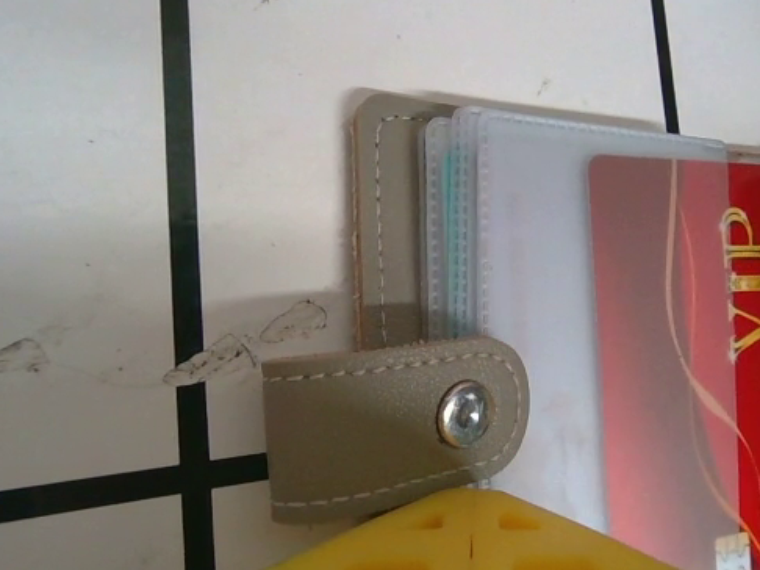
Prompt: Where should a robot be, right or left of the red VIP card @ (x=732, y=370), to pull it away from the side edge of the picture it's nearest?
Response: left

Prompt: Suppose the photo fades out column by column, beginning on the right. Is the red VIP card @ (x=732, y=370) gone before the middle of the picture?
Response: yes

